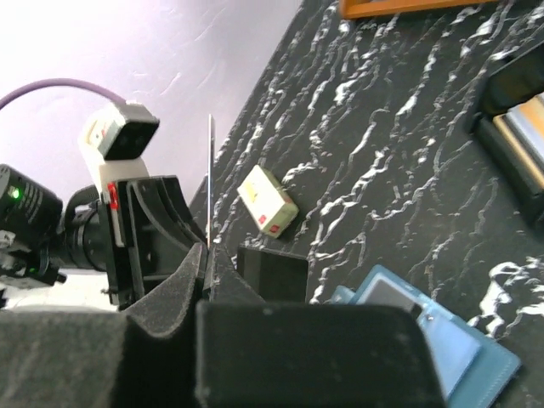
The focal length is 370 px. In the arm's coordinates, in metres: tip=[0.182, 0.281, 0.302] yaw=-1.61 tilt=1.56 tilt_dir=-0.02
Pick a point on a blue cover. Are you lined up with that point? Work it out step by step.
Blue cover: at (475, 365)
Spot straight below the gripper: (467, 360)
Error right in the image ≈ 0.002 m
Error up in the image ≈ -0.003 m
Image right, in the arm's axes = (cos(yaw), sin(yaw)) = (cos(-1.61), sin(-1.61)) = (-0.039, -0.999)
Image up, in the arm's axes = (-sin(yaw), cos(yaw)) = (0.999, -0.039)
Move = error right × image right + error up × image up = 0.002 × (-0.039, -0.999) + (-0.003) × (0.999, -0.039) = (-0.003, -0.002) m
Goal = tip + move = (0.182, 0.281) + (-0.003, -0.002) = (0.179, 0.279) m
Length of the move = √((-0.003)² + (-0.002)²) = 0.004 m
Lined up (within 0.02 m)? 0.004 < 0.02, so yes
